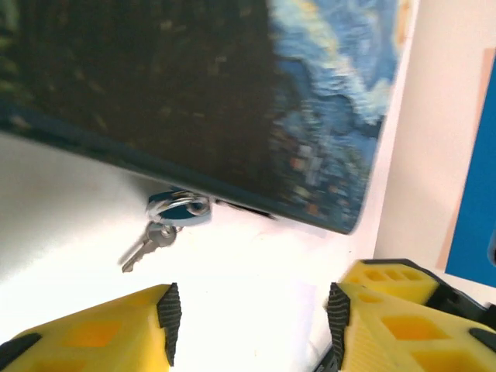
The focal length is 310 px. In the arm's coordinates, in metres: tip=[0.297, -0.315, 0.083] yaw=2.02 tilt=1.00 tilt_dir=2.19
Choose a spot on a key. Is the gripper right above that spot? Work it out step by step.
Key: pixel (146, 246)
Spot straight below the gripper: (120, 243)
Offset right in the picture ~ 0.013 m
Offset up in the picture ~ -0.007 m
Picture right, in the arm's axes = (cos(yaw), sin(yaw)) = (cos(2.02), sin(2.02)) = (-0.434, 0.901)
Picture up, in the arm's axes = (-sin(yaw), cos(yaw)) = (-0.901, -0.434)
Move = offset right * picture right + offset up * picture up = 0.013 * (-0.434, 0.901) + (-0.007) * (-0.901, -0.434) = (0.001, 0.015) m
Target = tip + move = (0.297, -0.315) + (0.001, 0.015) = (0.298, -0.300) m
Distance to move = sqrt(0.001**2 + 0.015**2) = 0.015 m
Lined up (within 0.02 m)? 0.015 < 0.02, so yes
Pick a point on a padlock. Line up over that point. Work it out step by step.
Padlock: pixel (179, 209)
Spot straight below the gripper: (120, 243)
Offset right in the picture ~ 0.025 m
Offset up in the picture ~ 0.009 m
Picture right, in the arm's axes = (cos(yaw), sin(yaw)) = (cos(2.02), sin(2.02)) = (-0.434, 0.901)
Picture up, in the arm's axes = (-sin(yaw), cos(yaw)) = (-0.901, -0.434)
Move = offset right * picture right + offset up * picture up = 0.025 * (-0.434, 0.901) + 0.009 * (-0.901, -0.434) = (-0.019, 0.019) m
Target = tip + move = (0.297, -0.315) + (-0.019, 0.019) = (0.278, -0.296) m
Distance to move = sqrt((-0.019)**2 + 0.019**2) = 0.027 m
Already lined up (within 0.02 m)? 0.027 >= 0.02, so no
